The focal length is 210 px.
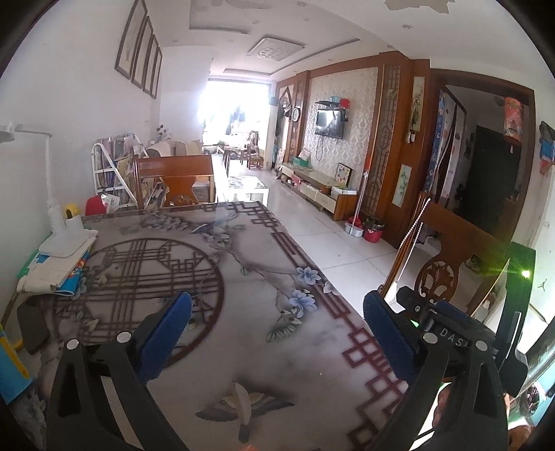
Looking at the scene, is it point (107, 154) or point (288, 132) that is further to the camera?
point (288, 132)

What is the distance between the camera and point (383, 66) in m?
1.783

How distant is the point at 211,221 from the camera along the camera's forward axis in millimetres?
692

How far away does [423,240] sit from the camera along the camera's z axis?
236.6 centimetres

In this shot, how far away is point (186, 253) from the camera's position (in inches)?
20.35

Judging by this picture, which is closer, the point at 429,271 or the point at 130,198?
the point at 429,271

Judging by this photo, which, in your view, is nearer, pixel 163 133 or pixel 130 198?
pixel 130 198

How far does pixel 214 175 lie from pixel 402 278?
1.826 meters

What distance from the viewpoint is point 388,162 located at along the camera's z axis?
210.8 centimetres

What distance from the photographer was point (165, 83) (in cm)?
239.1

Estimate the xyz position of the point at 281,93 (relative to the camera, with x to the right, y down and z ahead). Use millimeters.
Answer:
(89, -3403, 4391)

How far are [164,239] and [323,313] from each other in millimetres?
470

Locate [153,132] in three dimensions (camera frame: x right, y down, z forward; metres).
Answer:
(-1.890, -1.554, 2.587)

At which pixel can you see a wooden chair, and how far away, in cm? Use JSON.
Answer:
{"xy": [173, 180], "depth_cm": 77.6}

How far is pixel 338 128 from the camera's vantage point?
9.423 feet

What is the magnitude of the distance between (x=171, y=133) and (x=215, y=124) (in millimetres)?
1791

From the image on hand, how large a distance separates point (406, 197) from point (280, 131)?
354.5 cm

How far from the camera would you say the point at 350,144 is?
9.077 ft
